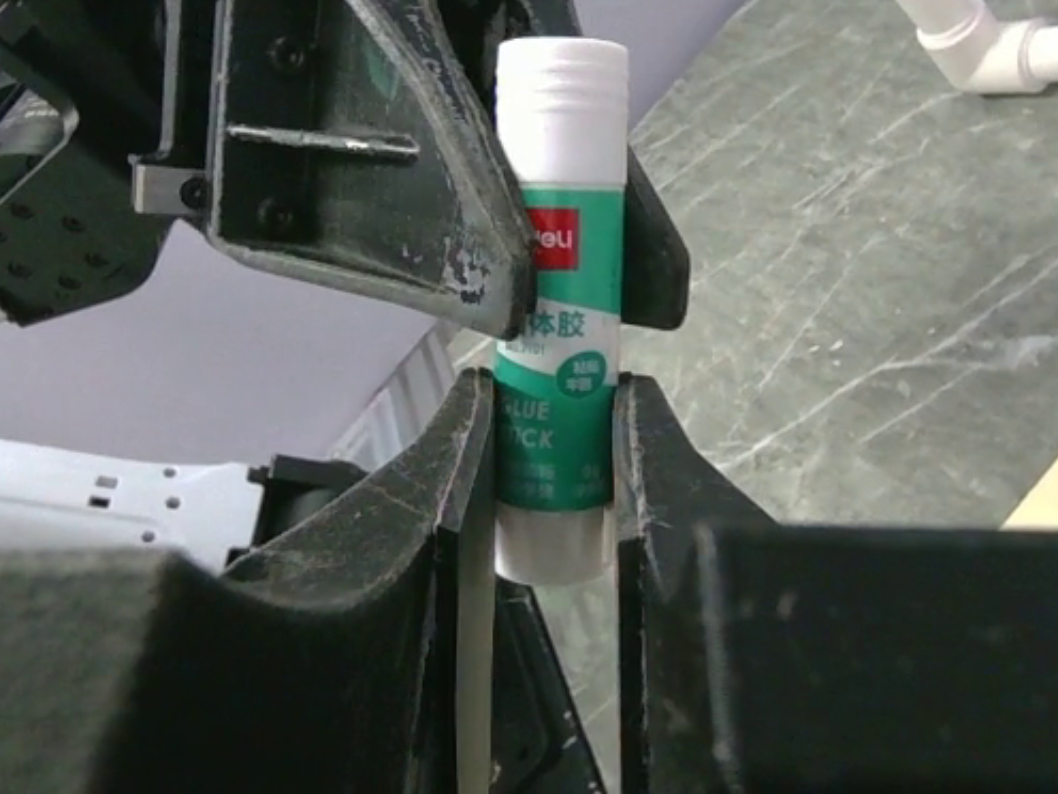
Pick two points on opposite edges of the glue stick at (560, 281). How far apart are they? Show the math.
Actual size ~ 7.9 cm
Opposite edges: (558, 584), (562, 39)
Apparent size = sqrt((562 - 558)**2 + (584 - 39)**2) = 545 px
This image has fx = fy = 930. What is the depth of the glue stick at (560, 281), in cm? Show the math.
Depth = focal length * actual size / apparent size = 930 * 7.9 / 545 = 13.5 cm
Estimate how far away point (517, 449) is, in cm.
13.3
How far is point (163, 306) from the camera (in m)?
0.68
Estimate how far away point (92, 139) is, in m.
0.24
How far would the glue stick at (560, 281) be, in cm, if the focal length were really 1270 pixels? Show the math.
Depth = focal length * actual size / apparent size = 1270 * 7.9 / 545 = 18.4 cm
